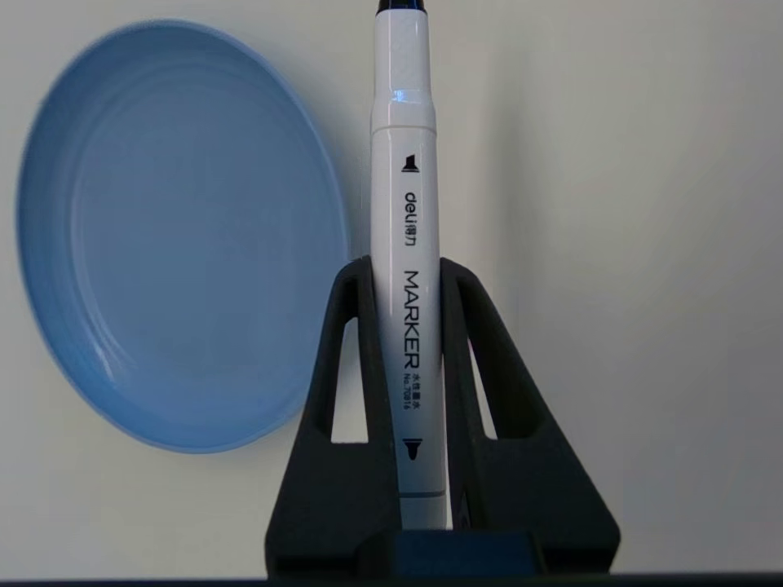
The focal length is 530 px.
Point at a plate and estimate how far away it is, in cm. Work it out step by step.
Position in the image: (183, 227)
Edges: (117, 425), (237, 42)
Span in pixels = √((237 - 117)² + (425 - 42)²) = 401 px
Physical span ≈ 20.0 cm
Depth = focal length × physical span / span in pixels = 530 × 20.0 / 401 = 26.4 cm
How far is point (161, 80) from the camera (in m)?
0.259
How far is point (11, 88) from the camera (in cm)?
32.5
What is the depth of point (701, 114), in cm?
17.8
